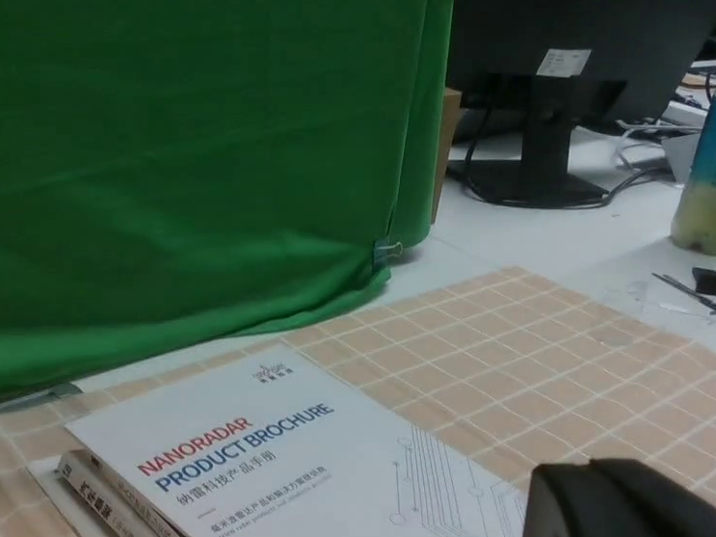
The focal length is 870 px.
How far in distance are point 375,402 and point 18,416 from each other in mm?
261

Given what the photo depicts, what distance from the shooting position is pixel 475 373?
2.567 ft

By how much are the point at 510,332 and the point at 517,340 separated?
0.045 ft

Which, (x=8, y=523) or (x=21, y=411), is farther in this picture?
(x=21, y=411)

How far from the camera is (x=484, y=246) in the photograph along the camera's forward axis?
104.7cm

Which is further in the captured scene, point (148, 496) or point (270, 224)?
point (270, 224)

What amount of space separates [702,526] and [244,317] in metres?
0.694

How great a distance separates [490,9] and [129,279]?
57.8 centimetres

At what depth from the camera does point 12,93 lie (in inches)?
21.90

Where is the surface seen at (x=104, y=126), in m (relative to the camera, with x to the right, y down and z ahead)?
(-0.182, -0.102, 0.615)

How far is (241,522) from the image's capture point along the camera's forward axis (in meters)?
0.503

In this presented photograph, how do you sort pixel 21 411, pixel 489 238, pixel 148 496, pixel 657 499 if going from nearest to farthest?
pixel 657 499 < pixel 148 496 < pixel 21 411 < pixel 489 238

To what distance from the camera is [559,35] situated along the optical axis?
1.096 m

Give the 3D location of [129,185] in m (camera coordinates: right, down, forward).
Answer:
(-0.173, -0.063, 0.649)

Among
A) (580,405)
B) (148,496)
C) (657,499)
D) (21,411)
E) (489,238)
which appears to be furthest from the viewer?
(489,238)

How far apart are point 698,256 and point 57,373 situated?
2.574ft

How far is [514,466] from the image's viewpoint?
26.20 inches

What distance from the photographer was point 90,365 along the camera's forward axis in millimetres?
662

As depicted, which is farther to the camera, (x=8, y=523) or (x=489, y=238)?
(x=489, y=238)

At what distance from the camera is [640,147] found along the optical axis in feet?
4.987

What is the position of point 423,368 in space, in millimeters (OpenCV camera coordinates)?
(57, 89, 775)

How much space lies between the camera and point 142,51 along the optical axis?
2.013 ft

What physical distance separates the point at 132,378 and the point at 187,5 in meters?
0.285
